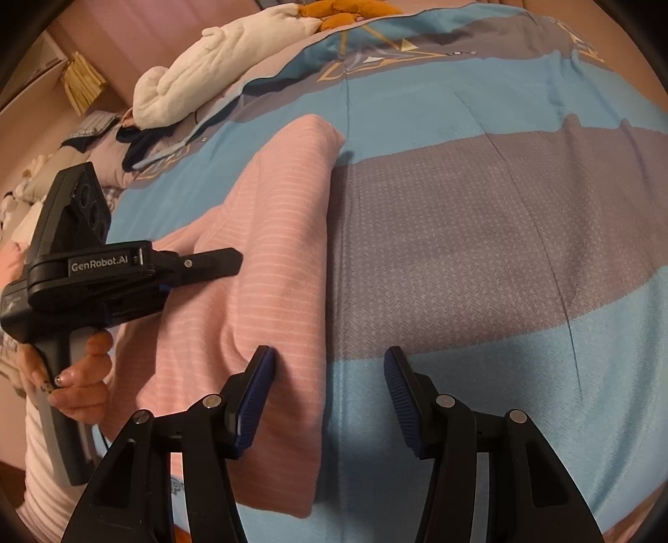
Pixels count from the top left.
distance from camera to the spot at pixel 527,182, in cm? Number only.
13.2
distance from camera to the spot at pixel 342,120, in cm? Number only.
25.9
distance from camera to the spot at pixel 131,303, in cm? Number only.
15.3
